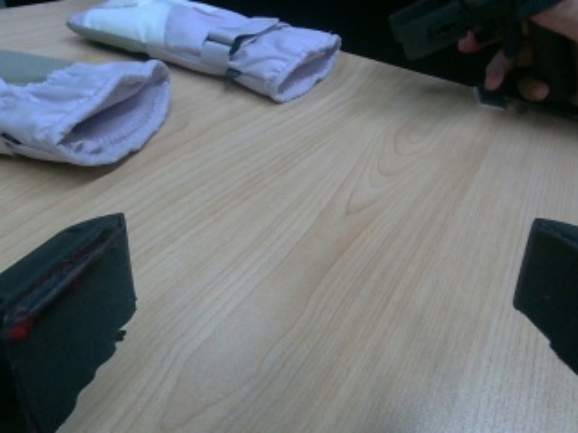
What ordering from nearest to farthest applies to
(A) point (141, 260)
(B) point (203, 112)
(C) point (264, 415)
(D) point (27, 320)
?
(D) point (27, 320)
(C) point (264, 415)
(A) point (141, 260)
(B) point (203, 112)

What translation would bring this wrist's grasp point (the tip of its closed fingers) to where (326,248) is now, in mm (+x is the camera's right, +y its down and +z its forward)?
(8, 7, 69)

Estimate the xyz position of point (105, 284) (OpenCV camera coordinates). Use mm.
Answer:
(-37, 14, 78)

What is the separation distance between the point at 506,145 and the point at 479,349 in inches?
7.38

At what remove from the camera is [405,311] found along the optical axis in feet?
0.518

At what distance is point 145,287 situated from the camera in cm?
15.6

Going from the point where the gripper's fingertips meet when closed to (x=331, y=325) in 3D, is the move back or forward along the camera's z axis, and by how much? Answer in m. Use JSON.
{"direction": "forward", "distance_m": 0.036}

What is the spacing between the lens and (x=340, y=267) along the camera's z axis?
0.173 metres

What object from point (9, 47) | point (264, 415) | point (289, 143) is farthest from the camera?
point (9, 47)

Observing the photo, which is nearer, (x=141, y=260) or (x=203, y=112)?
(x=141, y=260)

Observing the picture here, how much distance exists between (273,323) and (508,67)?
0.956 ft

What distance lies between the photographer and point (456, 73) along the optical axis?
0.377 meters

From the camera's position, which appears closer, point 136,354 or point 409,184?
point 136,354

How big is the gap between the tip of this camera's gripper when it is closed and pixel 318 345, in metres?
0.049

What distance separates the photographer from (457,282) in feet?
0.567

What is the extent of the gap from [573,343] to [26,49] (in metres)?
0.436

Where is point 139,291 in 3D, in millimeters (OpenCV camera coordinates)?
(-59, 30, 154)

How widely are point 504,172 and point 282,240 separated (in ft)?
0.529

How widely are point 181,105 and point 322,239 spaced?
0.164 metres

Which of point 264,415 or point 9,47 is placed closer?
point 264,415

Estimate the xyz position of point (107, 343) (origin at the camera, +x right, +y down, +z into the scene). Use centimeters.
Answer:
(-3.7, 2.6, 7.9)

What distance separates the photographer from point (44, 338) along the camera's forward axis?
0.198ft

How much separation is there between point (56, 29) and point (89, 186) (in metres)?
0.294

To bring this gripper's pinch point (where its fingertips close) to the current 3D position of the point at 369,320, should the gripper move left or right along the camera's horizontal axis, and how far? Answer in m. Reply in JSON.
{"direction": "right", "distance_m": 0.022}

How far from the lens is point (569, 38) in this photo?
264mm

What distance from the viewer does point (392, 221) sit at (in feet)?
0.665

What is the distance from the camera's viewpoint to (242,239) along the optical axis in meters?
0.182
